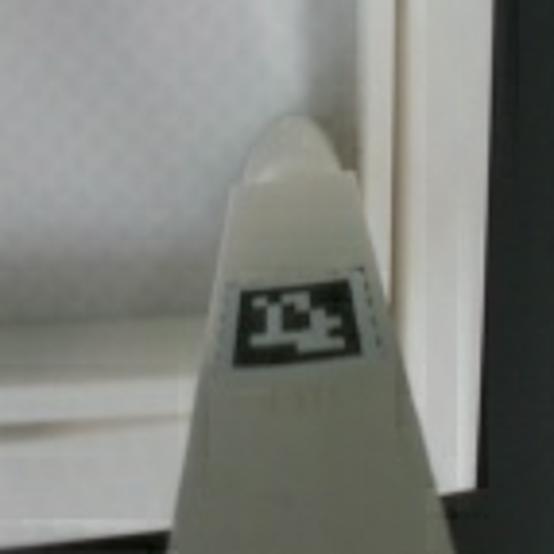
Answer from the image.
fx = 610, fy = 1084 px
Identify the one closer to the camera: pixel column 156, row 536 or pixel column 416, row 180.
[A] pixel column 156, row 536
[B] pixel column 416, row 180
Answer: [B] pixel column 416, row 180
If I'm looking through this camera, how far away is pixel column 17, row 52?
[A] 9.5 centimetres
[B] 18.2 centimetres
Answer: [B] 18.2 centimetres
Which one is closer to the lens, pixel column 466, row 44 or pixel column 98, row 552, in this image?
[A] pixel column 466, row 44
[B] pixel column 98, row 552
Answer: [A] pixel column 466, row 44
